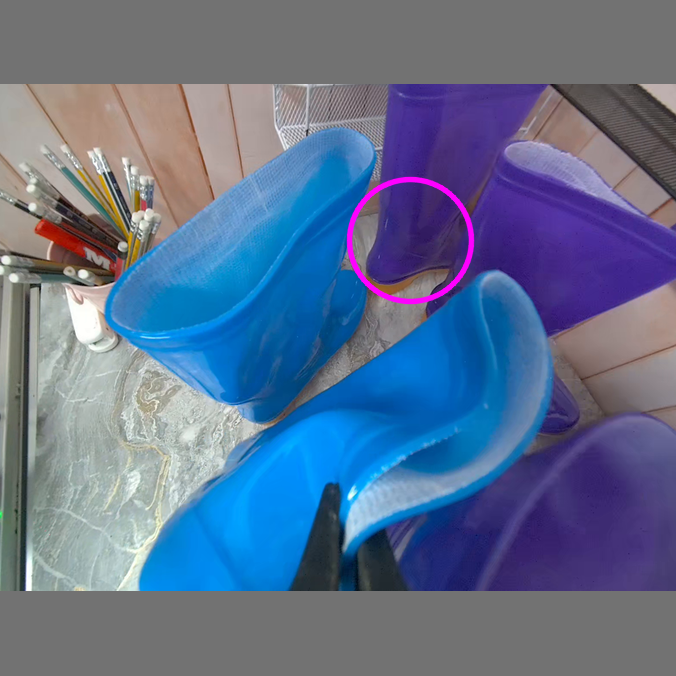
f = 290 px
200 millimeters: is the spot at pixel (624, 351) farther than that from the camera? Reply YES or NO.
YES

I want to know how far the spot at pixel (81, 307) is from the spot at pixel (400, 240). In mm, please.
390 millimeters

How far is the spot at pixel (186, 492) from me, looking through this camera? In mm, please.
328 millimeters

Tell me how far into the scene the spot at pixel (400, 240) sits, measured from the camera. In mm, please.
355 millimeters

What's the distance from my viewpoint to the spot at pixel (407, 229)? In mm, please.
335 millimeters

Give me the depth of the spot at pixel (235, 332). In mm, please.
157 millimeters

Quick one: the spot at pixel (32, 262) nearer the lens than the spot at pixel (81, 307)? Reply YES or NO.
YES

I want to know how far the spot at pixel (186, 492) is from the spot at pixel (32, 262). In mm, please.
247 millimeters

